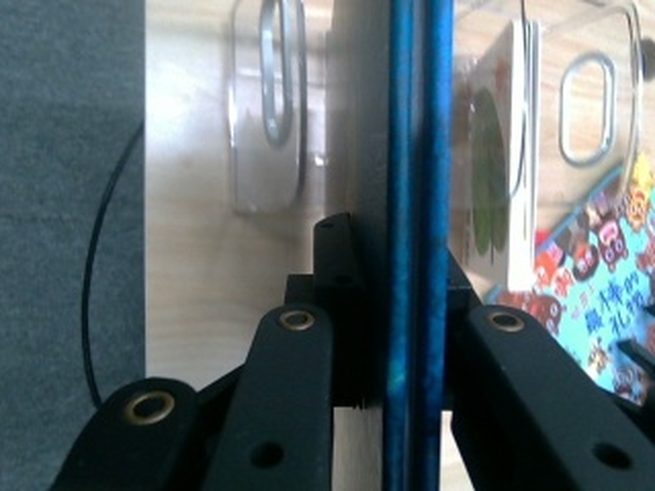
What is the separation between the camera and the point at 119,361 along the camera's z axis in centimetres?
90.4

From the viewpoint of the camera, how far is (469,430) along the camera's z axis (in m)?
0.075

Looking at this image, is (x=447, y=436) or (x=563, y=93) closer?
(x=563, y=93)

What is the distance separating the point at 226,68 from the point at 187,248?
13.6cm

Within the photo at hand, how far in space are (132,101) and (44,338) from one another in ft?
1.621

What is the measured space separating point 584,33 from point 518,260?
181mm

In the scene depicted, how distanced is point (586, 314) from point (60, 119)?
92.1cm

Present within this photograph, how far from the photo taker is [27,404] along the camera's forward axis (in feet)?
2.768

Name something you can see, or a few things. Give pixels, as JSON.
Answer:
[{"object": "vertical blue band", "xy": [414, 205]}, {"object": "wire dividers", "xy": [277, 82]}]

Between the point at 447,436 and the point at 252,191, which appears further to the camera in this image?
the point at 447,436

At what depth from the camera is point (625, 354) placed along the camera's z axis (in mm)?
503

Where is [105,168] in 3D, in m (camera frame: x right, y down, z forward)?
(-0.438, -0.152, 0.873)

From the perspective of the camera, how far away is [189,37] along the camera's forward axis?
0.316 meters

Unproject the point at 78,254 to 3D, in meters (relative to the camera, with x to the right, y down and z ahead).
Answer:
(-0.486, 0.018, 0.864)

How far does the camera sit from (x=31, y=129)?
822mm

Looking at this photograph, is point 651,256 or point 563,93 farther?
point 651,256

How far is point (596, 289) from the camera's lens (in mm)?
477

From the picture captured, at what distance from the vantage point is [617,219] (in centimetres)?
48.5
